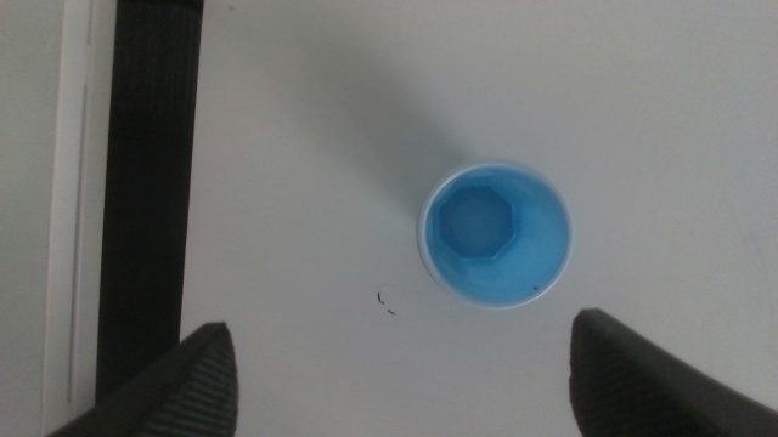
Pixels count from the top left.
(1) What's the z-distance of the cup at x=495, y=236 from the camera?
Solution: Relative to the camera, the cup at x=495, y=236 sits at a depth of 0.332 metres.
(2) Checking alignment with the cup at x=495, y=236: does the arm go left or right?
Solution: From the hand's current position, the cup at x=495, y=236 is to the right.
